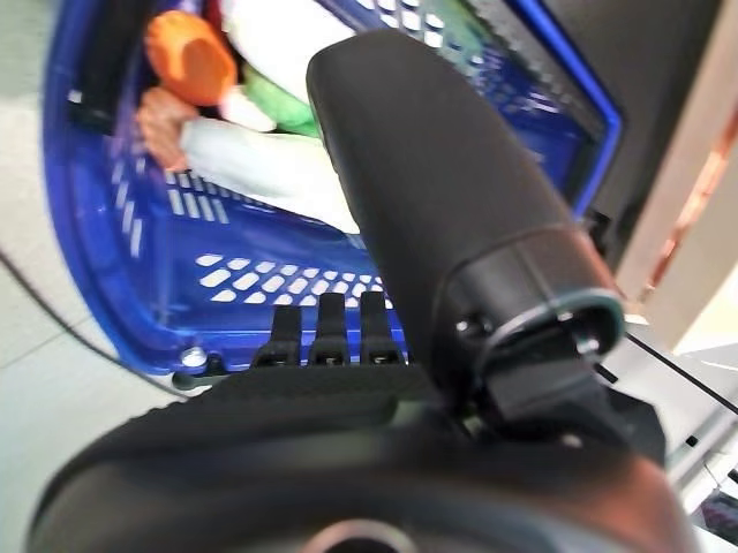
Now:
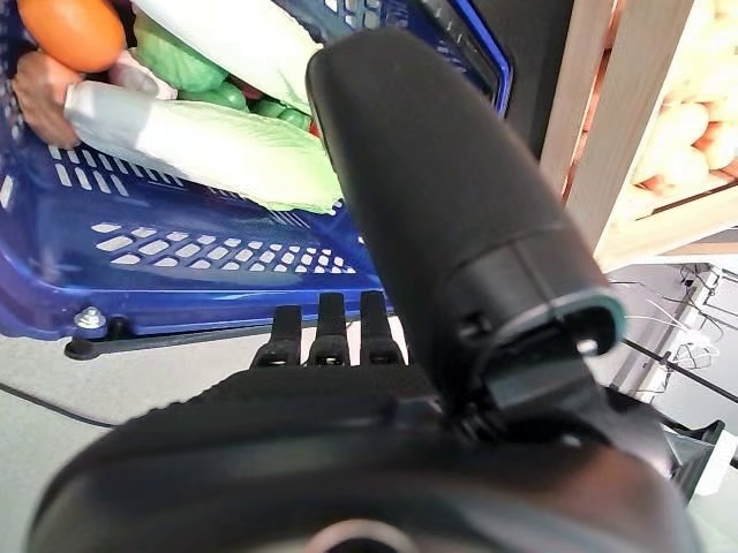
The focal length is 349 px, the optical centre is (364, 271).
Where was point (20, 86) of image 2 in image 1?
[145, 120]
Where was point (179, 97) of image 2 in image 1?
[277, 129]
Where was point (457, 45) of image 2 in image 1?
[563, 100]
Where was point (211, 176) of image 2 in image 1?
[297, 205]
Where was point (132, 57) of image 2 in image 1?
[241, 94]
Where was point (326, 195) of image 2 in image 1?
hidden
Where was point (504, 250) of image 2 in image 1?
on the gripper
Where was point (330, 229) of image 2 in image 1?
hidden
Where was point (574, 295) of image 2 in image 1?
on the gripper
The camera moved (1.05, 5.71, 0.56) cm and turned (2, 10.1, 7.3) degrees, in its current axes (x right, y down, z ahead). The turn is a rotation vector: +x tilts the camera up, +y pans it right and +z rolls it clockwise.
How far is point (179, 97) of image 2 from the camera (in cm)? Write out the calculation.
Same point in image 1: (277, 129)
Lens distortion: small
With the camera's turn undone = (277, 129) rotated by (-2, -10.1, -7.3) degrees = (192, 151)
Disparity in y = 151 - 97 = 54 px
Pixels from centre = 151 - 271 = -120 px
Depth = (focal length · move down - pixels from centre · move ahead) / disparity = (349 · 5.71 - (-120) · 0.56) / 54 = (1992.79 - (-67.2)) / 54 = 2059.99 / 54 = 38.1 cm
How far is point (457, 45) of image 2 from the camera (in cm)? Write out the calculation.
Same point in image 1: (563, 100)
Lens distortion: small
With the camera's turn undone = (563, 100) rotated by (-2, -10.1, -7.3) degrees = (466, 109)
Disparity in y = 109 - 45 = 64 px
Pixels from centre = 109 - 271 = -162 px
Depth = (focal length · move down - pixels from centre · move ahead) / disparity = (349 · 5.71 - (-162) · 0.56) / 64 = (1992.79 - (-90.72)) / 64 = 2083.51 / 64 = 32.6 cm
